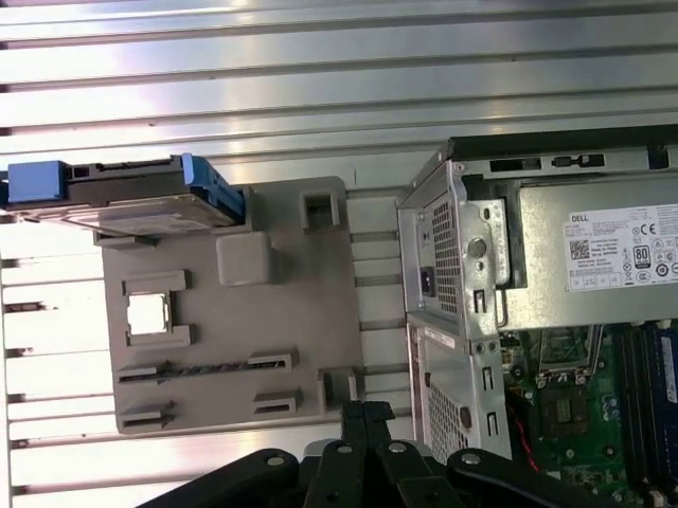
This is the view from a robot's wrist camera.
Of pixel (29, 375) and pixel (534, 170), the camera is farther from pixel (29, 375).
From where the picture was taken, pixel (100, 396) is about 36.9cm away.
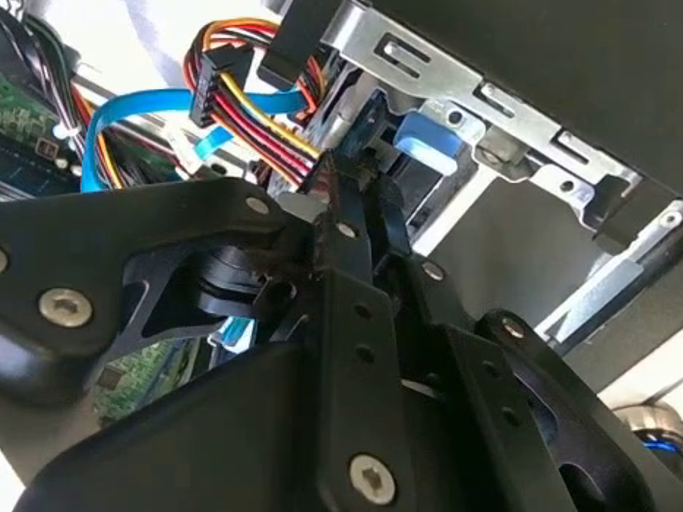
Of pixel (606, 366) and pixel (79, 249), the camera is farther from pixel (606, 366).
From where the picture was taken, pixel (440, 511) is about 7.7cm away.
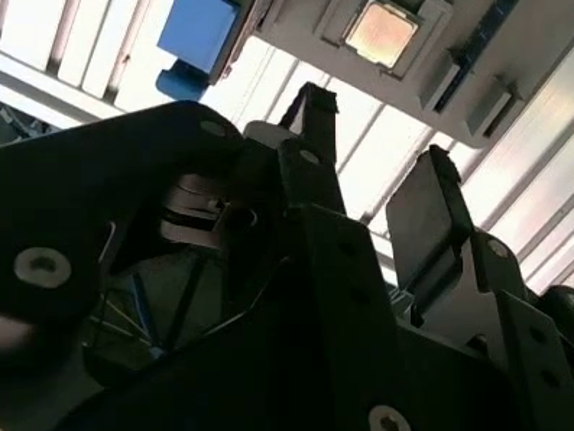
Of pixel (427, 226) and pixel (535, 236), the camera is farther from pixel (535, 236).
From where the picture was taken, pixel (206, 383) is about 7.2cm away.
